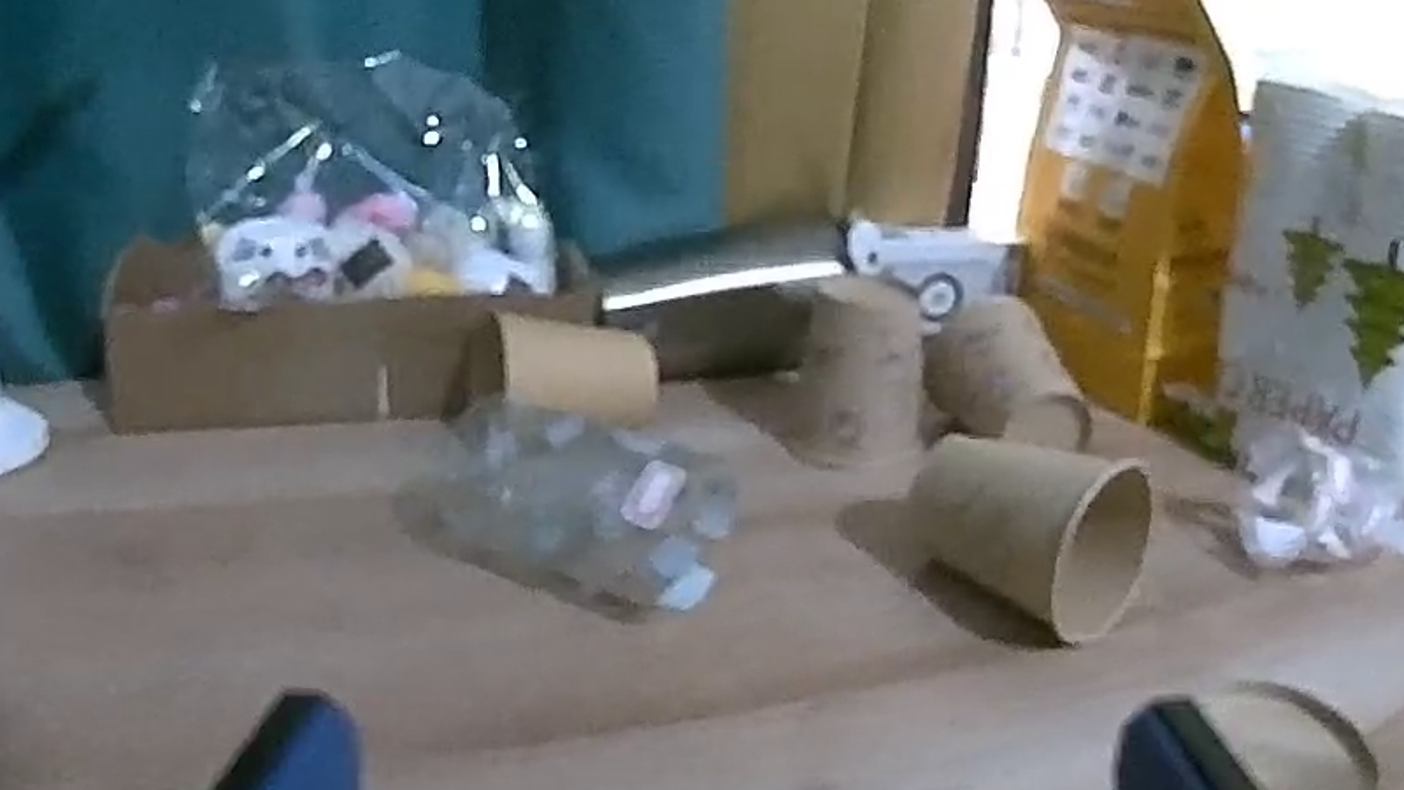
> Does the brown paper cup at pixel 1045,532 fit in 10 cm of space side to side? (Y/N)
Y.
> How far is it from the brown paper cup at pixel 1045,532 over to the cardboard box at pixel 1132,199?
Approximately 28.8 cm.
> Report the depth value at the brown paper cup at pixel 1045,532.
Approximately 38.1 cm.
